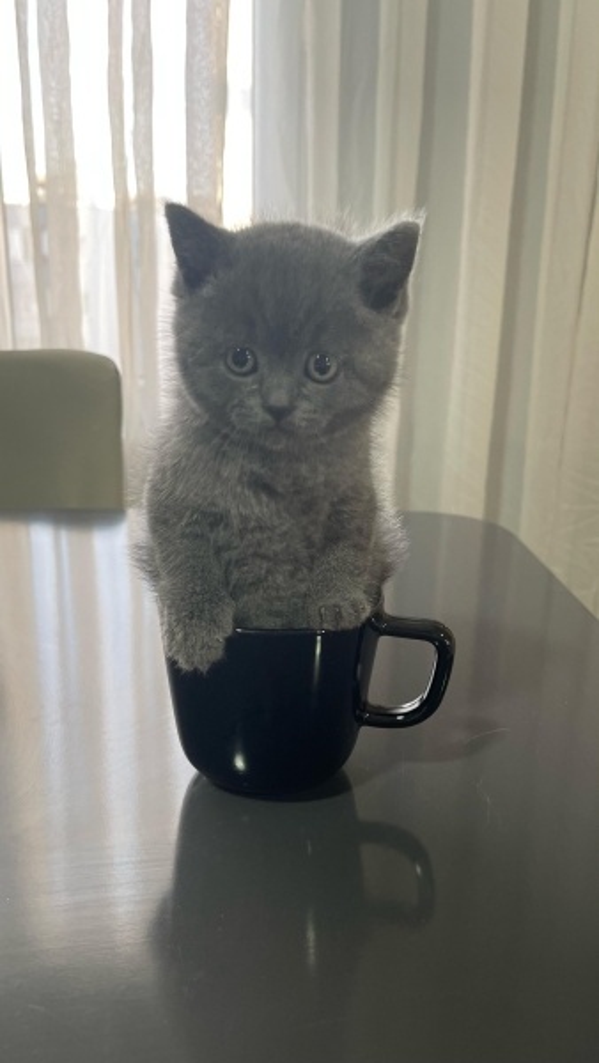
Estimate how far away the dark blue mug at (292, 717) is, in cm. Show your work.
Opposite edges: (175, 719), (449, 683)
Actual size ≈ 14.8 cm
Size in pixels = √((449 - 175)² + (719 - 683)²) = 276 px
Focal length ≈ 900 px
Depth = focal length · actual size / size in pixels = 900 · 14.8 / 276 = 48.3 cm
